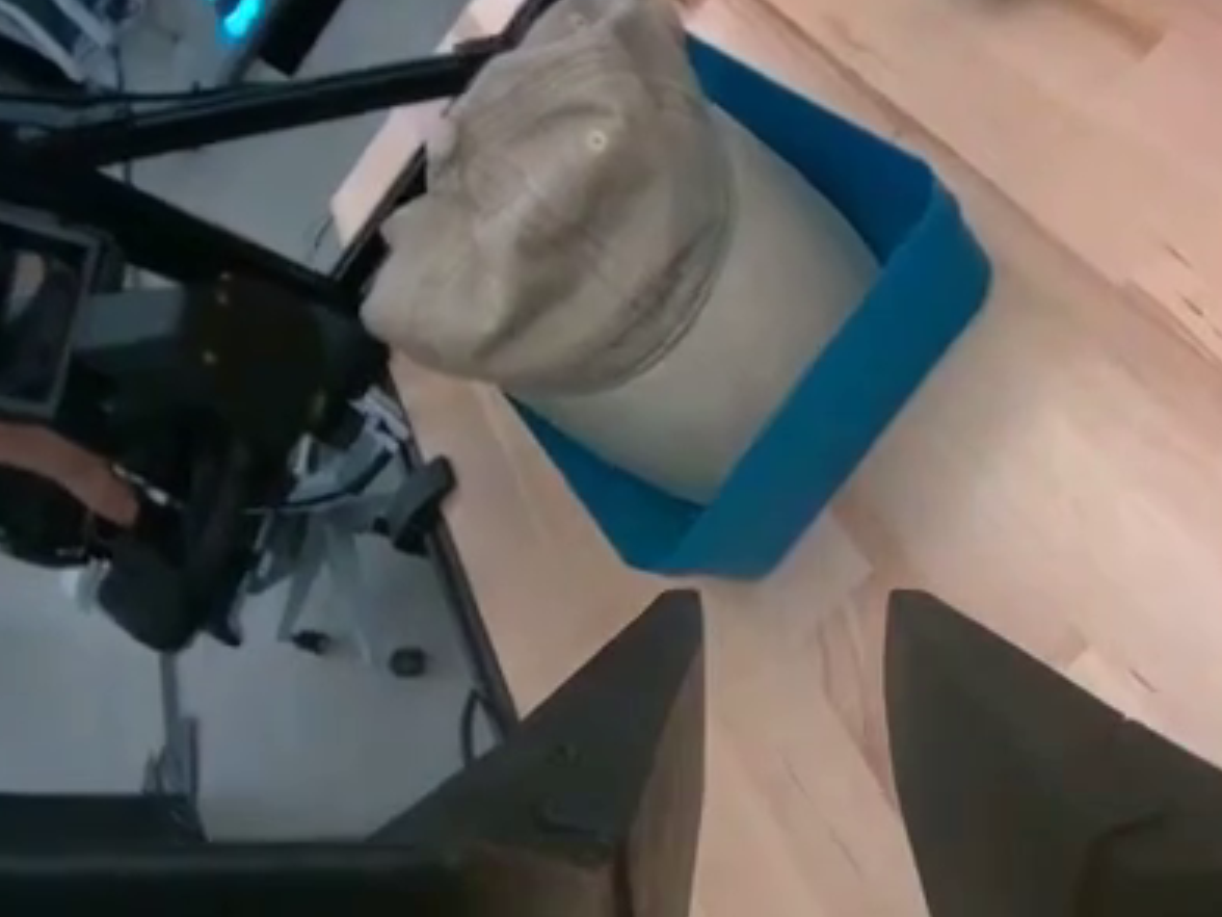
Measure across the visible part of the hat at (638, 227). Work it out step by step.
Actual size ≈ 13.3 cm
Endpoints: (513, 394), (723, 115)
Apparent size = √((723 − 513)² + (394 − 115)²) = 349 px
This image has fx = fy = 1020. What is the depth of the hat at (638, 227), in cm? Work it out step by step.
Depth = focal length × actual size ÷ apparent size = 1020 × 13.3 ÷ 349 = 38.9 cm
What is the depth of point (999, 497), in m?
0.377
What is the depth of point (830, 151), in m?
0.425
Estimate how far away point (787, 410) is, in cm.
37.5
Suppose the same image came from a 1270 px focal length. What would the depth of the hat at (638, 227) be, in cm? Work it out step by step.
Depth = focal length × actual size ÷ apparent size = 1270 × 13.3 ÷ 349 = 48.4 cm
